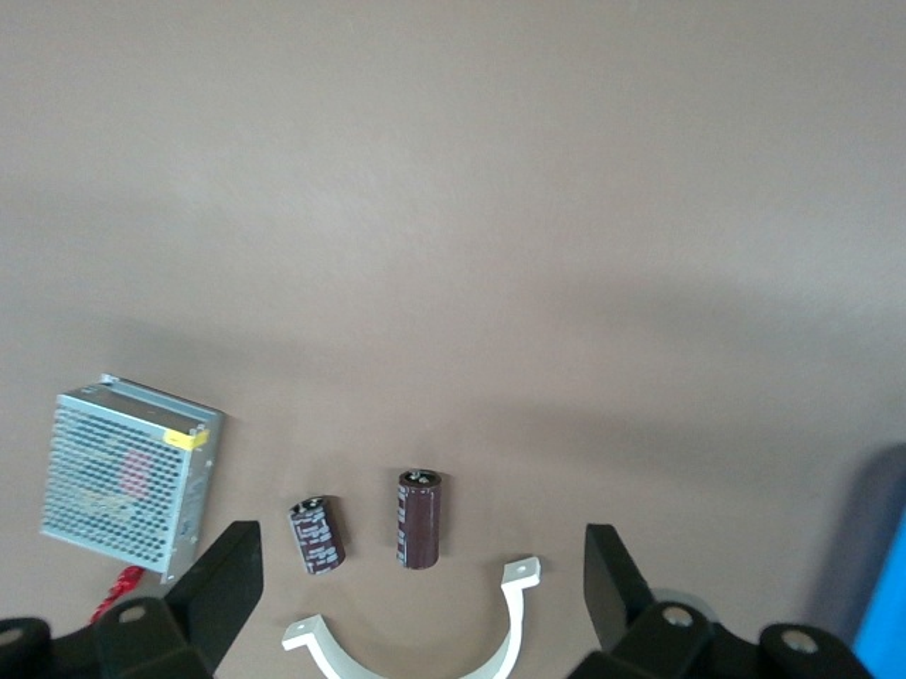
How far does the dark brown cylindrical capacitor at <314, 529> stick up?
27 millimeters
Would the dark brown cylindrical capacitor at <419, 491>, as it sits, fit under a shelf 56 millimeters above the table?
yep
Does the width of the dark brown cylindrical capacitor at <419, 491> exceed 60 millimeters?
nope
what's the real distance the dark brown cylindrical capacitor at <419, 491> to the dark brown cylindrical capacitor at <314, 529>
81 millimeters
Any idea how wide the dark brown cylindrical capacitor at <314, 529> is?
27 millimeters
